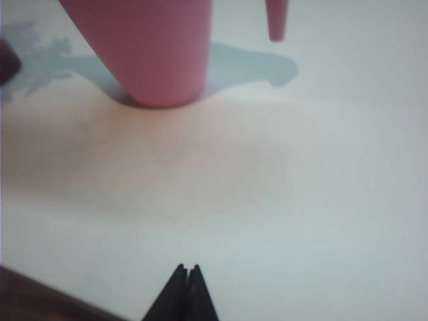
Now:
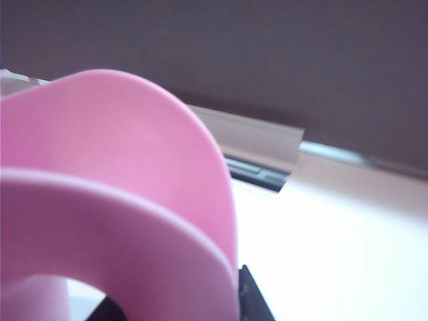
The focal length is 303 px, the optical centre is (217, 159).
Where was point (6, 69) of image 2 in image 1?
out of view
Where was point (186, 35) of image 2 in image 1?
out of view
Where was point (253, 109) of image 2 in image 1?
out of view
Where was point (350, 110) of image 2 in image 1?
out of view
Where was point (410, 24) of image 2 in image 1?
out of view
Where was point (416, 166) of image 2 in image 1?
out of view
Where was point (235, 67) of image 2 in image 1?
out of view
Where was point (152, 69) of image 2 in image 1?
out of view
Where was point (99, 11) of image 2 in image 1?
out of view
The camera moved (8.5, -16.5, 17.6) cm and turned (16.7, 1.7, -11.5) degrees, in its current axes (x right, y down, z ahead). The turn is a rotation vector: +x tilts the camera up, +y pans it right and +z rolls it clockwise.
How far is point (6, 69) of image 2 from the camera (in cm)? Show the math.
In image 1: out of view, so can't triangulate
Depth ≈ 77.3 cm
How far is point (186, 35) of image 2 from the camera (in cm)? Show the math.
In image 1: out of view, so can't triangulate
Depth ≈ 49.9 cm
